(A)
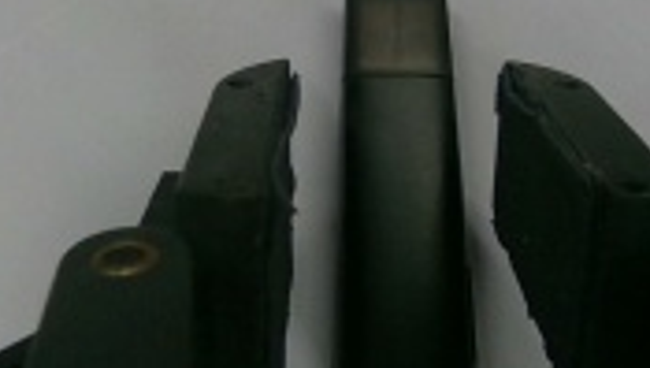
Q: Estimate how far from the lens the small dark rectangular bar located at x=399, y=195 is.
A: 11.0 cm
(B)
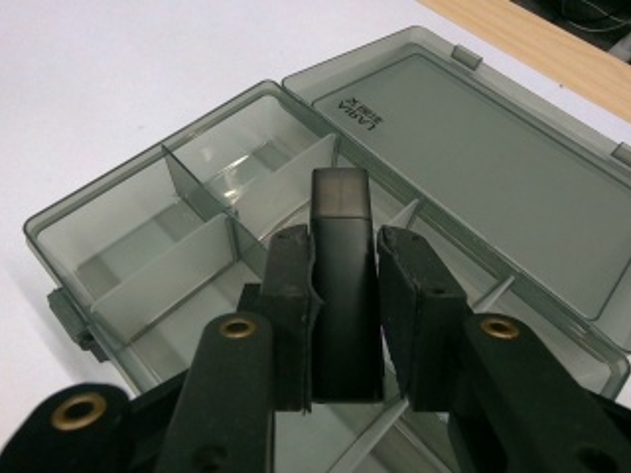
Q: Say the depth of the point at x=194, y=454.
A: 4.6 cm
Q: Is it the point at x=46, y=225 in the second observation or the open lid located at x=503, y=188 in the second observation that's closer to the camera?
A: The point at x=46, y=225 in the second observation
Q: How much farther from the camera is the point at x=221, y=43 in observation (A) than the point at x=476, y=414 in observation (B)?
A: 6.4 cm
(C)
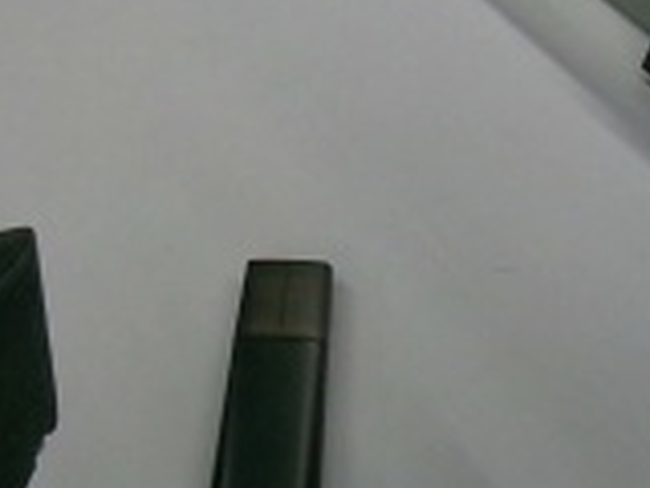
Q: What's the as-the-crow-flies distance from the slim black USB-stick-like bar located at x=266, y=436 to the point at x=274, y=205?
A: 5.1 cm
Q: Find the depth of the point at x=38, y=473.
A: 15.6 cm
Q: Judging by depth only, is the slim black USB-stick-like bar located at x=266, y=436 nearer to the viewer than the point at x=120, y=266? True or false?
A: True
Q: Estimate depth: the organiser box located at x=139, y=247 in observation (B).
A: 20.7 cm
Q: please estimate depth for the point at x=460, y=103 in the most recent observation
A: 18.8 cm
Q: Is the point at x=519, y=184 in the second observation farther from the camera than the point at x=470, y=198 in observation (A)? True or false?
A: True
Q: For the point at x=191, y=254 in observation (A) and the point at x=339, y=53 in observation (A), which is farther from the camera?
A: The point at x=339, y=53 in observation (A)
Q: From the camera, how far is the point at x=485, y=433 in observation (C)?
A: 15.3 cm
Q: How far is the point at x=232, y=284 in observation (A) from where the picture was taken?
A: 7.2 cm
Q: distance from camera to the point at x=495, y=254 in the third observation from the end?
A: 11.8 cm
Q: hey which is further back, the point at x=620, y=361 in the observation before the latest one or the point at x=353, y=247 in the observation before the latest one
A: The point at x=620, y=361 in the observation before the latest one
